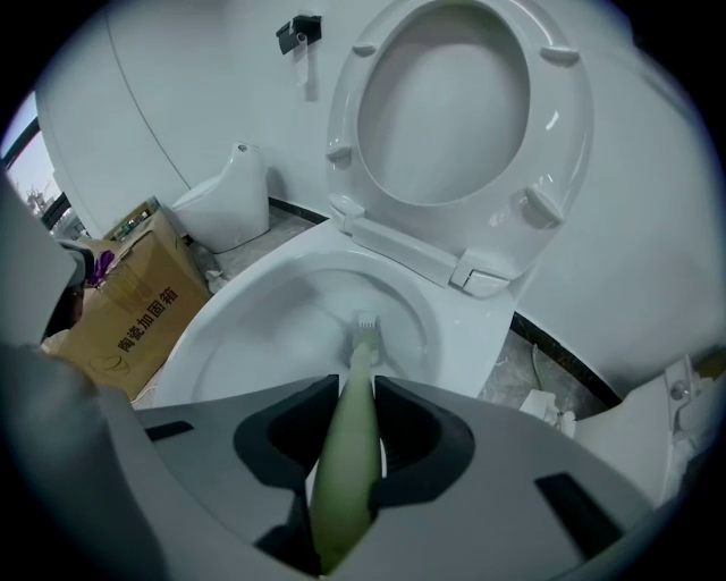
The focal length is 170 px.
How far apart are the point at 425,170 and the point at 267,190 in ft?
3.71

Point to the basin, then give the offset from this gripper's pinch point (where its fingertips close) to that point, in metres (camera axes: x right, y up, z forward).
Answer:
(286, 322), offset (-0.140, -0.005, 0.219)

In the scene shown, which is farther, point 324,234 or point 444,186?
point 324,234

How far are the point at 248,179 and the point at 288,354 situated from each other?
104.2 centimetres

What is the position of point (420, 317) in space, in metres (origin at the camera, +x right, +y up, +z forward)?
(0.086, -0.033, 0.234)

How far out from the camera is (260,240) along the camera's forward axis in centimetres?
106.3

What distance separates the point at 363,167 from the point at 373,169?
0.052 ft

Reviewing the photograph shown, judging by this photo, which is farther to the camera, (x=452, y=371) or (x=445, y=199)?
(x=445, y=199)

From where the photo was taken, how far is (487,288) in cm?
18.7

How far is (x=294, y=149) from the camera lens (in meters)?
0.80

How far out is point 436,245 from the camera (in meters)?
0.22

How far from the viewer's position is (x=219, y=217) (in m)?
0.81

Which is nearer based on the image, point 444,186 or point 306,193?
point 444,186

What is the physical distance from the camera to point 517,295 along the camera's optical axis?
0.664 feet

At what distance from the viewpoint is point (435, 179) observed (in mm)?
213

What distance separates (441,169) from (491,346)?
0.25 meters

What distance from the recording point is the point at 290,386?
0.09 meters

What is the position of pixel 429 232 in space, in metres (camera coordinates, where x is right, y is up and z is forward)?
(0.092, 0.082, 0.210)
